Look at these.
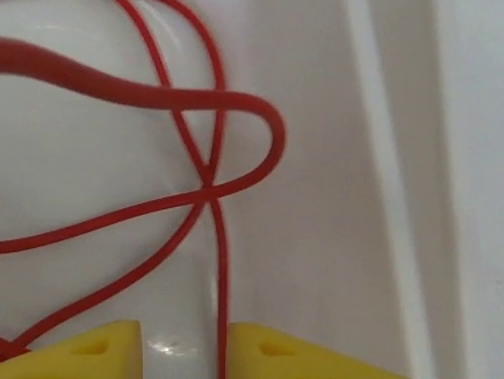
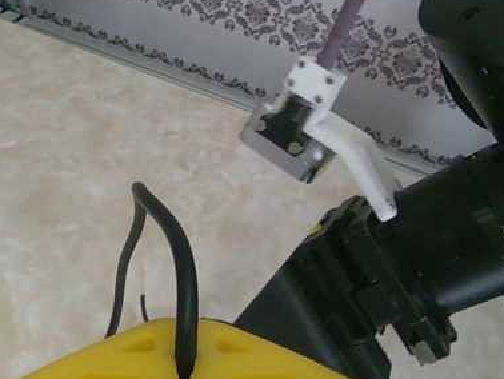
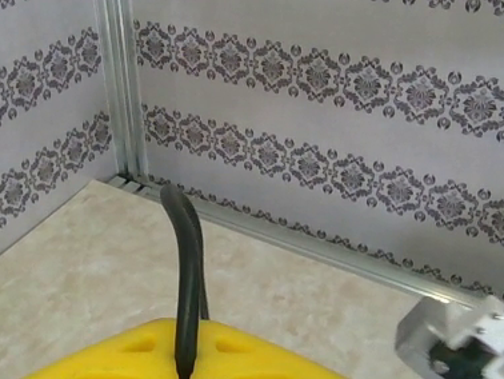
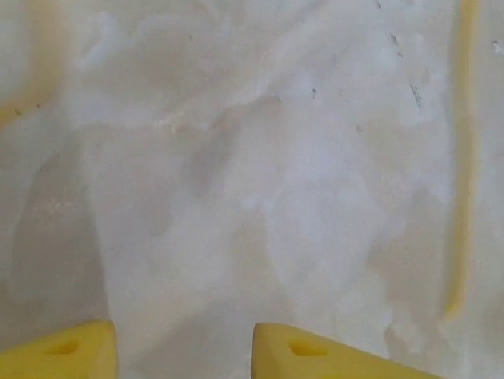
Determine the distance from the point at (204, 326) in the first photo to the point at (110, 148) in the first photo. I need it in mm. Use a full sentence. The point at (110, 148) in the first photo lies at a distance from the point at (204, 326) in the first photo of about 57 mm.
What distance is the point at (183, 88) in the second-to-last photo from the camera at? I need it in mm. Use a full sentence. Looking through the camera, the point at (183, 88) in the second-to-last photo is about 750 mm away.
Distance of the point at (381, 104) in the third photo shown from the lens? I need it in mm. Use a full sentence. The estimated depth of the point at (381, 104) in the third photo shown from the camera is 632 mm.
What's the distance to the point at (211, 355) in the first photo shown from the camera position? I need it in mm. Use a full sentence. From the lens, the point at (211, 355) in the first photo shown is about 152 mm away.
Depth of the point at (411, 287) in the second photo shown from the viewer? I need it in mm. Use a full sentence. The z-distance from the camera to the point at (411, 287) in the second photo shown is 214 mm.
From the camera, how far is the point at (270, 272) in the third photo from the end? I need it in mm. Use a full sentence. The point at (270, 272) in the third photo from the end sits 465 mm from the camera.
